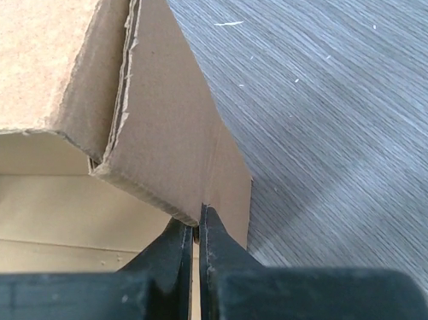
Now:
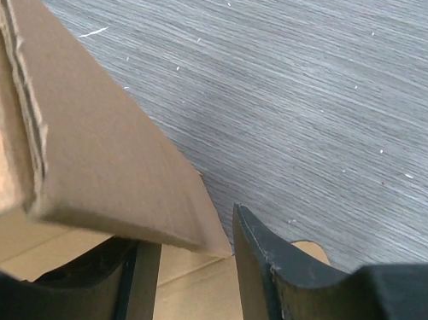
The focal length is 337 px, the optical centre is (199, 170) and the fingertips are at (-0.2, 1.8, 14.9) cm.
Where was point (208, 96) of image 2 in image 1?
[317, 118]
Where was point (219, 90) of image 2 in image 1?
[330, 115]
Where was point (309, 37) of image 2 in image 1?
out of view
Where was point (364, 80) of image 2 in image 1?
out of view
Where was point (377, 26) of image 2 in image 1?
out of view
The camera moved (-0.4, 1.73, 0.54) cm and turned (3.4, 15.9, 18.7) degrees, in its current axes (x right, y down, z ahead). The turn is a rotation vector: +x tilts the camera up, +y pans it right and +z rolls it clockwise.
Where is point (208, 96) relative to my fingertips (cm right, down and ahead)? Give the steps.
In image 1: (317, 118)
Lens distortion: small
Corrected for the turn = (317, 118) rotated by (-3.4, -15.9, -18.7) degrees = (202, 122)
Shift in y = 122 - 96 = 26 px
Pixels from centre = 122 - 170 = -48 px
Depth = (focal length * move down - pixels from centre * move ahead) / shift = (337 * 1.73 - (-48) * 0.54) / 26 = (583.01 - (-25.92)) / 26 = 608.93 / 26 = 23.4 cm
Right of the camera = (x - centre x) * depth / focal length = (208 - 199) * 23.4 / 337 = 0.6 cm
Down from the camera = (y - centre y) * depth / focal length = (96 - 170) * 23.4 / 337 = -5.1 cm
Offset = (right, down, depth) - fingertips = (0.6, -5.1, 23.4) - (-0.2, 1.8, 14.9) = (0.8, -6.9, 8.5) cm
Between the fingers? no
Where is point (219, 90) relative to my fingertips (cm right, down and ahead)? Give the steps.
In image 1: (330, 115)
Lens distortion: small
Corrected for the turn = (330, 115) rotated by (-3.4, -15.9, -18.7) degrees = (212, 116)
Shift in y = 116 - 90 = 26 px
Pixels from centre = 116 - 170 = -54 px
Depth = (focal length * move down - pixels from centre * move ahead) / shift = (337 * 1.73 - (-54) * 0.54) / 26 = (583.01 - (-29.16)) / 26 = 612.17 / 26 = 23.5 cm
Right of the camera = (x - centre x) * depth / focal length = (219 - 199) * 23.5 / 337 = 1.4 cm
Down from the camera = (y - centre y) * depth / focal length = (90 - 170) * 23.5 / 337 = -5.6 cm
Offset = (right, down, depth) - fingertips = (1.4, -5.6, 23.5) - (-0.2, 1.8, 14.9) = (1.6, -7.4, 8.6) cm
Between the fingers? no
